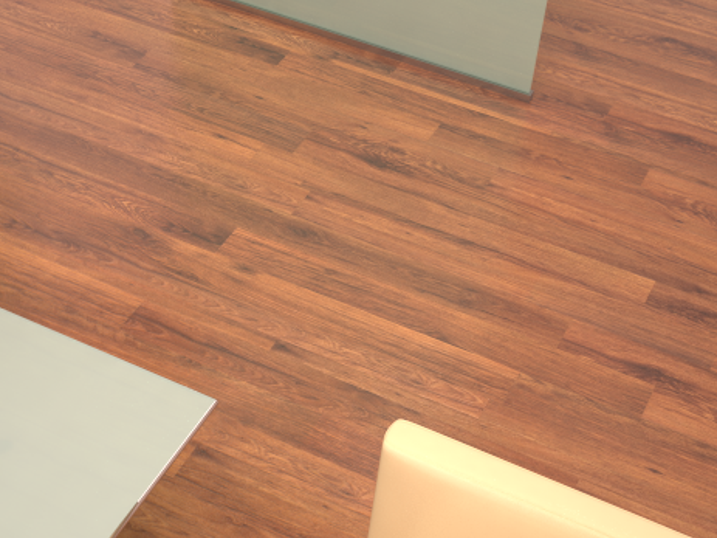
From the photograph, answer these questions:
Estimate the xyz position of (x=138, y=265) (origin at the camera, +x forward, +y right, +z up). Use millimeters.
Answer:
(3686, -597, 8)

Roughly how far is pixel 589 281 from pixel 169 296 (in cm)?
114

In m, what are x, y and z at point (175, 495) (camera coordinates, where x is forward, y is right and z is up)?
(3.13, -0.42, -0.52)

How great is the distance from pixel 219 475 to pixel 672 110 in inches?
79.4

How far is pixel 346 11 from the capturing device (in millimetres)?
4458

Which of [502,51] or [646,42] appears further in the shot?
[646,42]

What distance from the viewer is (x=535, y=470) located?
3257mm

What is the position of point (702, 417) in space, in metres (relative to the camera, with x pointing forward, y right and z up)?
(3.42, 0.85, -0.37)

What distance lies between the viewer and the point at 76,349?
8.79 feet

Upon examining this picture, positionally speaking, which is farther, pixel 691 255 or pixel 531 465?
pixel 691 255

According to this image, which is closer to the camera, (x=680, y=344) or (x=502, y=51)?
(x=680, y=344)

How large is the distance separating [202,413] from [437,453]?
545 mm

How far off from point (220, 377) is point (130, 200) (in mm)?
730

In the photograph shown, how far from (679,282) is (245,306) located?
46.7 inches

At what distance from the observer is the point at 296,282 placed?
3.68m

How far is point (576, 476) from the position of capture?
3.25 meters

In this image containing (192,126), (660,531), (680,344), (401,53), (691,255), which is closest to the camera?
(660,531)

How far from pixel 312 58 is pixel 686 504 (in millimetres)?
1975

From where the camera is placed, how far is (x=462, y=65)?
4.39 m

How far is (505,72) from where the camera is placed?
14.2ft

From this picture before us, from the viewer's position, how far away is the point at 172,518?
3.08m

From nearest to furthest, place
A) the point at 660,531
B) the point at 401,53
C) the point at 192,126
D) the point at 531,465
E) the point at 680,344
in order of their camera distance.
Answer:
1. the point at 660,531
2. the point at 531,465
3. the point at 680,344
4. the point at 192,126
5. the point at 401,53

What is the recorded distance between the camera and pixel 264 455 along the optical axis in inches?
127
